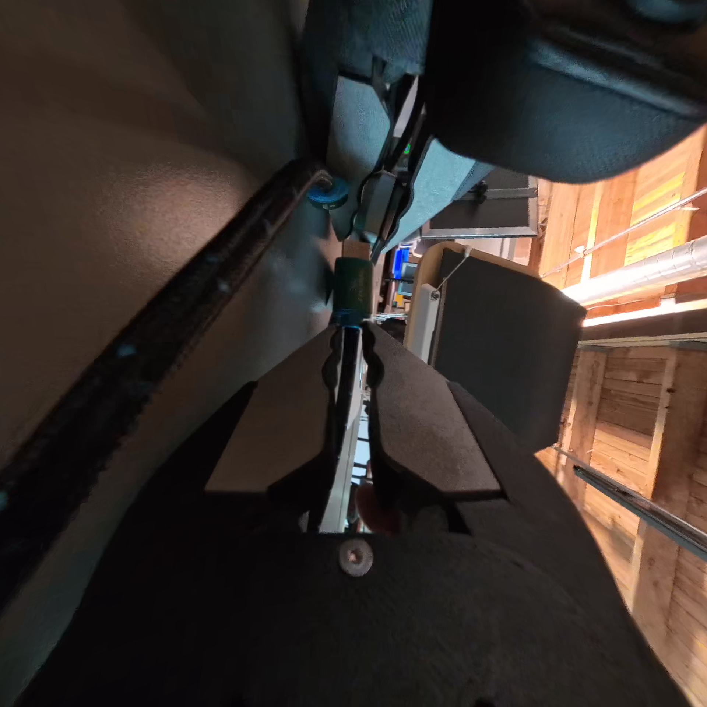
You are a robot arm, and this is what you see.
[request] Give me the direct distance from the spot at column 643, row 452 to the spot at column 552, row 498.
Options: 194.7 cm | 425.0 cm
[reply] 425.0 cm
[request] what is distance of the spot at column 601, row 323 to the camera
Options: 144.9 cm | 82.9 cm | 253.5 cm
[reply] 253.5 cm
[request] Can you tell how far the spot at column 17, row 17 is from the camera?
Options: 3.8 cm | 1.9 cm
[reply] 3.8 cm
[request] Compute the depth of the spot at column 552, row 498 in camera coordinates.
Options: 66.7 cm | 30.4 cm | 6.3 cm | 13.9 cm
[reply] 6.3 cm
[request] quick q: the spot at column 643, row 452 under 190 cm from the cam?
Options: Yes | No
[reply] No
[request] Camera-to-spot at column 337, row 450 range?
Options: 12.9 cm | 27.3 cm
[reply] 12.9 cm
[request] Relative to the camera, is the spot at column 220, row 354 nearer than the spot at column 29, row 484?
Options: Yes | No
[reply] No
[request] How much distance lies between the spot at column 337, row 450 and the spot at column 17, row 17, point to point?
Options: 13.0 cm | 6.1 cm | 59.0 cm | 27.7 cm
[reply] 13.0 cm
